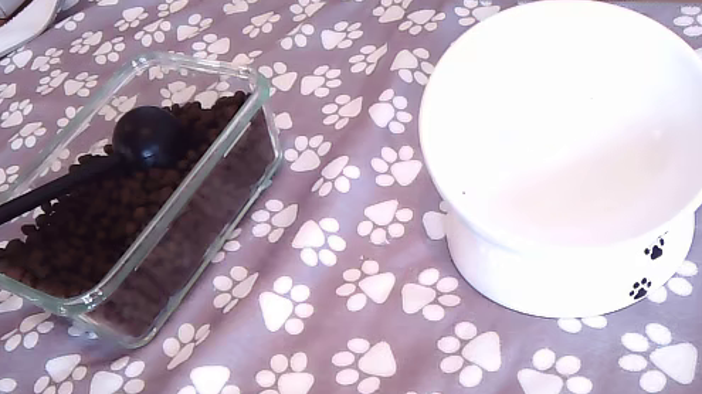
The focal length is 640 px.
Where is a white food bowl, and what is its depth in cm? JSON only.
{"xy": [575, 119], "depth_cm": 31.5}
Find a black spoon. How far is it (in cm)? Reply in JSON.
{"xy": [149, 132], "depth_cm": 38.8}
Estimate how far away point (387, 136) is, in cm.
41.2
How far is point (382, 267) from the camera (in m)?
0.359
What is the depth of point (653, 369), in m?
0.286
